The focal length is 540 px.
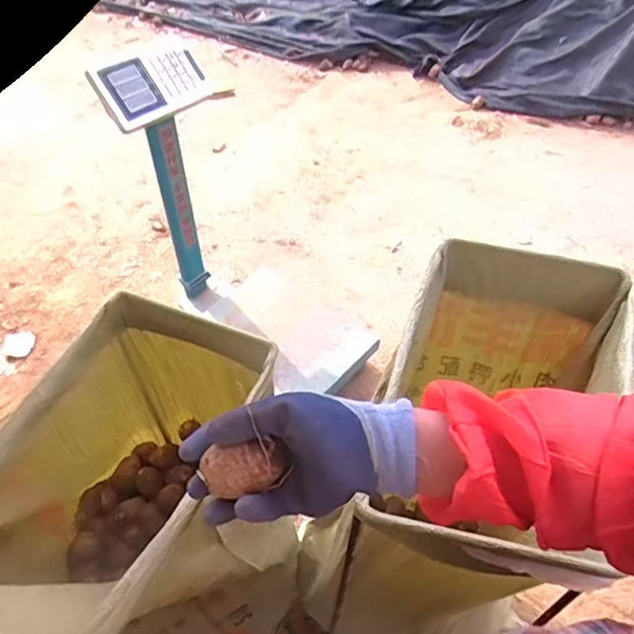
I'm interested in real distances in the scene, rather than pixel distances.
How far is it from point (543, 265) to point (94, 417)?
649 mm

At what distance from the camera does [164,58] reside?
124.2cm

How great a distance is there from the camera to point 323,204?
2.199 metres

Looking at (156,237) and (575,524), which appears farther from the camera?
(156,237)

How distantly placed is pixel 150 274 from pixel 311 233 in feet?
2.028

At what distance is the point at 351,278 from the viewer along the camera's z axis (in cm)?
190.7

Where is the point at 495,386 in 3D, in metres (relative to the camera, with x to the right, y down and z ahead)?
(0.293, 0.114, 0.880)

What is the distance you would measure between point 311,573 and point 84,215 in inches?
64.09

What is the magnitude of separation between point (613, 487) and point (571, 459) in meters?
0.026

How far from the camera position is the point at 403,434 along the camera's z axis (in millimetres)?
366

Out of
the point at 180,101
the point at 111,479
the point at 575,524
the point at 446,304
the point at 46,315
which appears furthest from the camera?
the point at 46,315

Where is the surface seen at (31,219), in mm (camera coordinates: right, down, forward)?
(-1108, -380, 2082)

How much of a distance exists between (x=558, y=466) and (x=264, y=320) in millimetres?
1314

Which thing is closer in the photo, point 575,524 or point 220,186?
point 575,524

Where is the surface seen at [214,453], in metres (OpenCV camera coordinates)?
(-0.073, 0.097, 0.383)

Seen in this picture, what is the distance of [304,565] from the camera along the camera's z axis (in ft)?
3.458

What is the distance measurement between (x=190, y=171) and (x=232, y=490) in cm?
197.8

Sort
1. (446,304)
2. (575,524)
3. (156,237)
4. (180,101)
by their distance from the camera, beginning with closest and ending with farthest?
(575,524) < (446,304) < (180,101) < (156,237)

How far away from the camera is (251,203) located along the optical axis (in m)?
2.158

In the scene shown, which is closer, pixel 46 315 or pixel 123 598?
pixel 123 598

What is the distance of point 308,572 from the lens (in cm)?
105.4

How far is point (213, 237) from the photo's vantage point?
2016mm

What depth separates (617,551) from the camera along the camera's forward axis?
13.09 inches
